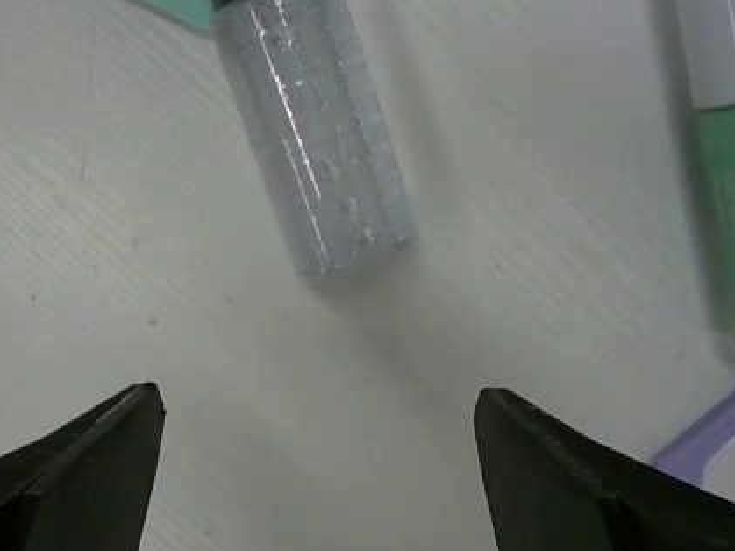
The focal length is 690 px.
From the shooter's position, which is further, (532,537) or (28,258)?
(28,258)

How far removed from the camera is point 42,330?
0.214m

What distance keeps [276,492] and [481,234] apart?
0.353 ft

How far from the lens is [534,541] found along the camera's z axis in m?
0.108

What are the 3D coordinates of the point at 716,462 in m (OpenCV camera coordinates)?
(0.109, 0.059, 0.221)

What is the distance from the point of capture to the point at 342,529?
9.03 inches

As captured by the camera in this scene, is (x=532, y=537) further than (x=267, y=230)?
No

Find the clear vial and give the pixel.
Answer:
(307, 116)

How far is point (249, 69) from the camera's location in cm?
16.9

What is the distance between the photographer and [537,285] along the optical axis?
209 millimetres

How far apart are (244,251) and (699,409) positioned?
147 mm

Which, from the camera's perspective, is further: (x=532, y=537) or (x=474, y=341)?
(x=474, y=341)

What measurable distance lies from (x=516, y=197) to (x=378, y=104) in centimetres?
4.8

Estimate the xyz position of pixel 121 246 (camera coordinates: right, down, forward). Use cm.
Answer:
(-7.5, -0.9, 20.7)

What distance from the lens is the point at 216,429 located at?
22.1 cm

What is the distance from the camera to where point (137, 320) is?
0.213m

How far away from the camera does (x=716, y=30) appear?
17.0 centimetres
